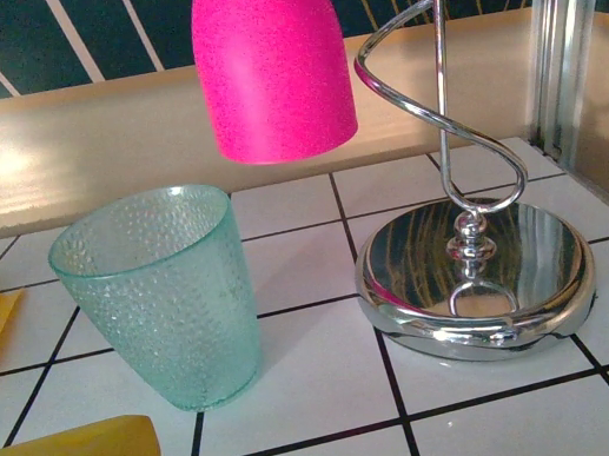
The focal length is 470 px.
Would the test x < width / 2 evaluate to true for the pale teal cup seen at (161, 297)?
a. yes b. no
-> a. yes
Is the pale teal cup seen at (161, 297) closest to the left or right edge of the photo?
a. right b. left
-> b. left
